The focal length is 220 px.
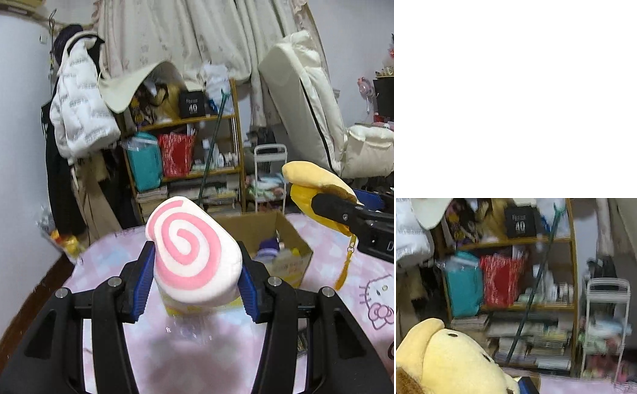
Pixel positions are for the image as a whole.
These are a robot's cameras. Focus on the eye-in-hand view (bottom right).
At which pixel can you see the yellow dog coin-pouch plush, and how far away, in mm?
[464,393], 88 mm

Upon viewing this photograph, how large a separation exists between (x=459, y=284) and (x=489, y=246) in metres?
0.241

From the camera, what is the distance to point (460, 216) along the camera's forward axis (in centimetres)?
101.8

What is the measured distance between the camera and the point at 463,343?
0.371 feet

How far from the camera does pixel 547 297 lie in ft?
3.644

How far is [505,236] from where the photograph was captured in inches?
42.61

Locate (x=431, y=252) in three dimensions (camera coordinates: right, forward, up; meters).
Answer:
(-0.362, 0.878, 0.197)

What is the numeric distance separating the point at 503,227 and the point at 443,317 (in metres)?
0.642

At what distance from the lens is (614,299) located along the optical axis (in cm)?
81.8

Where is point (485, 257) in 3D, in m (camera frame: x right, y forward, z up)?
(-0.150, 1.069, 0.196)

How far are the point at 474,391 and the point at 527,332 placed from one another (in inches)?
41.52

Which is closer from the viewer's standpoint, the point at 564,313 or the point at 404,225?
the point at 404,225

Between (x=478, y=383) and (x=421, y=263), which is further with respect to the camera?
(x=421, y=263)

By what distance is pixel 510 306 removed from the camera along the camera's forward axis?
1.091 meters

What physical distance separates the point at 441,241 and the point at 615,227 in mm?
937

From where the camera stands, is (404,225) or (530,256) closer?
(404,225)

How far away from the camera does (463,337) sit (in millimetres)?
118

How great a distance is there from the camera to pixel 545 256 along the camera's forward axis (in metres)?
0.962
